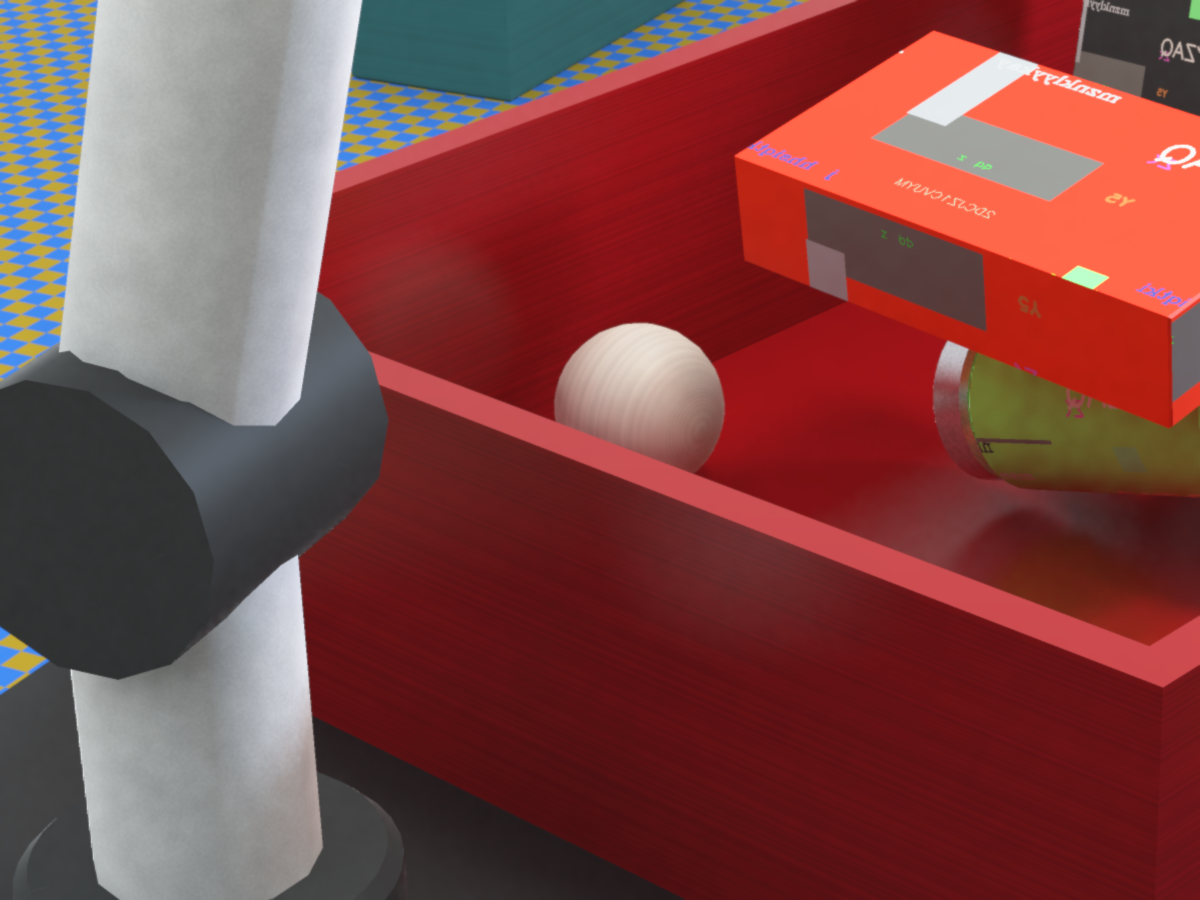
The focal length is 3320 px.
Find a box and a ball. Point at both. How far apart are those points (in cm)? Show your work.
Box: at (997, 217), depth ≈ 98.9 cm
Ball: at (644, 394), depth ≈ 108.2 cm
Difference across the image ≈ 11.6 cm
Depth difference = 108.2 - 98.9 = 9.3 cm
Distance = sqrt(difference across the image^2 + depth difference^2) = sqrt(11.6^2 + 9.3^2) = 14.9 cm
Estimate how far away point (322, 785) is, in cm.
88.7
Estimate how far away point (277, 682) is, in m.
0.819
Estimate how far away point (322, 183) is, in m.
0.760
